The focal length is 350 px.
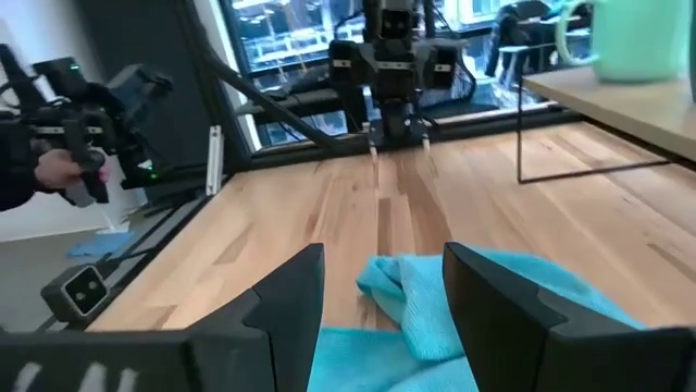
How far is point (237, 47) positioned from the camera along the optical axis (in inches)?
130.44

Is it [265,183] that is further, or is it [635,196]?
[265,183]

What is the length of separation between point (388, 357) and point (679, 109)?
27.4cm

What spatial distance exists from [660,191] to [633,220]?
0.086 metres

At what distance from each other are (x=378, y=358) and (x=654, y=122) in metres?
0.252

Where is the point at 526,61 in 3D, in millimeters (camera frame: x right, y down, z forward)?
(1513, -1180, 3066)

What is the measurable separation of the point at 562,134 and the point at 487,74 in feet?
10.462

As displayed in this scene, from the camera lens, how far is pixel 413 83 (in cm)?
53.6

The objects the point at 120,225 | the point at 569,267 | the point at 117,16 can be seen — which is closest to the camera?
the point at 569,267

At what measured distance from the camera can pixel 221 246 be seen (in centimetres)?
49.6

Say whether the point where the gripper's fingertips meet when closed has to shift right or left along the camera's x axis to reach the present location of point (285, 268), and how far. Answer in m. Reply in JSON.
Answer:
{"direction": "left", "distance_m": 0.027}

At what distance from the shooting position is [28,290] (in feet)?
7.354

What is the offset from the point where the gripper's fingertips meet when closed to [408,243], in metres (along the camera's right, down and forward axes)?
(0.054, 0.037, 0.311)

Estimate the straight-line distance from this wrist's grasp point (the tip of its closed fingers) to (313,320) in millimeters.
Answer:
33

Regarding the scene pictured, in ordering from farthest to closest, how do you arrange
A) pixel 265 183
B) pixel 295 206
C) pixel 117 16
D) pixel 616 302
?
pixel 117 16 → pixel 265 183 → pixel 295 206 → pixel 616 302

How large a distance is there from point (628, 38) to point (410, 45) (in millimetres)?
282

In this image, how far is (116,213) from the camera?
3102 millimetres

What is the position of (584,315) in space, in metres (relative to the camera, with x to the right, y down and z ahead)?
(0.042, 0.022, 0.063)

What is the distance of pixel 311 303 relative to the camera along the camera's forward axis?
0.083 m

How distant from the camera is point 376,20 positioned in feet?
1.721

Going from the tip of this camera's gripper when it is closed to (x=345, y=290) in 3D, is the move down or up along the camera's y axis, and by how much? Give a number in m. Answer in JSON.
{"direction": "down", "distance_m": 0.078}

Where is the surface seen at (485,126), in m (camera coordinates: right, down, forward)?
(0.272, -0.144, 0.729)

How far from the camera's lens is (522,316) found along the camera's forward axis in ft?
0.212

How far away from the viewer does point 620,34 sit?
0.311m

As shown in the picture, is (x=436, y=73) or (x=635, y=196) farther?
(x=436, y=73)

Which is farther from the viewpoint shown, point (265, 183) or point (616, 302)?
point (265, 183)

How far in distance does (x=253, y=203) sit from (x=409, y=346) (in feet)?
1.463
